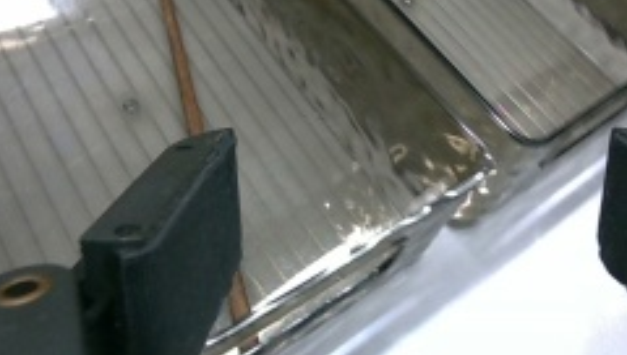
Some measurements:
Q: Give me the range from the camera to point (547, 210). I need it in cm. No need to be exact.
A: 27 cm
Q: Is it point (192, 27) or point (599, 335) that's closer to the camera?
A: point (599, 335)
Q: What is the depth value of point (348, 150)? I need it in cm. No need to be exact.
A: 27 cm
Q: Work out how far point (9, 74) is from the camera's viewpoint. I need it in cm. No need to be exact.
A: 27 cm
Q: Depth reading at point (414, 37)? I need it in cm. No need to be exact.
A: 21 cm
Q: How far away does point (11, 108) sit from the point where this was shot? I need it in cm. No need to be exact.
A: 26 cm
